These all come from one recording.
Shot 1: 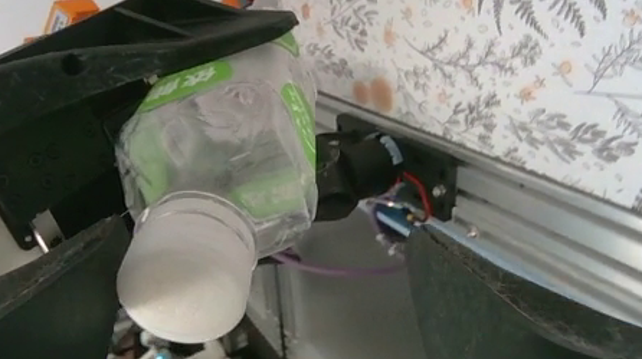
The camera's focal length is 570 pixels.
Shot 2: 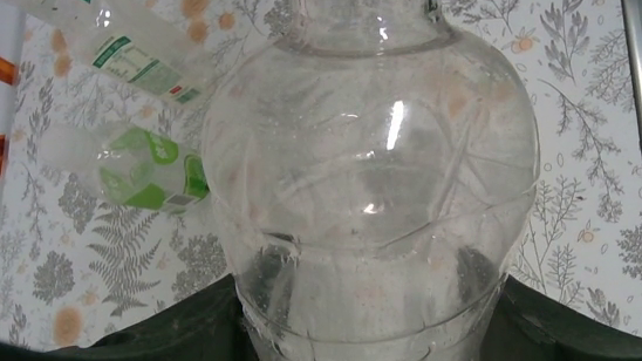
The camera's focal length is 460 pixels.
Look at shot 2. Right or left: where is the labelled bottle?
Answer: left
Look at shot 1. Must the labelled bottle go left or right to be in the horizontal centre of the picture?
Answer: right
